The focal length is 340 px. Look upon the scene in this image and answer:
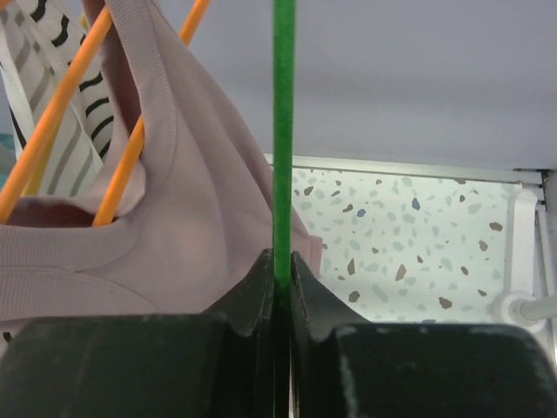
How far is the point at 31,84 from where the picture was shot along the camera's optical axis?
0.785 ft

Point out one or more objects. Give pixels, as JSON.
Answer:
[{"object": "hanger", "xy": [283, 131]}]

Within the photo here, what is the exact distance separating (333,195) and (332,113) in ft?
0.463

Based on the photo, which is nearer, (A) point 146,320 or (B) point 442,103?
(A) point 146,320

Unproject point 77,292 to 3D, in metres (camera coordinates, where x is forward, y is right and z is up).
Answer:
(0.187, -0.115, -0.043)

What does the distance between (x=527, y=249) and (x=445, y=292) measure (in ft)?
0.439

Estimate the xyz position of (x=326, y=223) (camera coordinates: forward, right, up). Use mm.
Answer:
(563, 68, -15)

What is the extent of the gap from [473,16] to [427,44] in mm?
49

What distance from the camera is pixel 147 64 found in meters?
0.214

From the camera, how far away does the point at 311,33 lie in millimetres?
373

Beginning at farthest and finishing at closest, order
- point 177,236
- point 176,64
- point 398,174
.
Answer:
1. point 398,174
2. point 177,236
3. point 176,64

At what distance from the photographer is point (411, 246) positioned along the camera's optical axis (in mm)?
534

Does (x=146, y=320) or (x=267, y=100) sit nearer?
(x=146, y=320)

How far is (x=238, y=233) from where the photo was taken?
1.226ft

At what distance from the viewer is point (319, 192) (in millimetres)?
583

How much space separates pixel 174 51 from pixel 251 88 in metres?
0.248

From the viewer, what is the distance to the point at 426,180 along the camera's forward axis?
571 mm

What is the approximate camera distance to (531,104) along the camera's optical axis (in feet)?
1.396
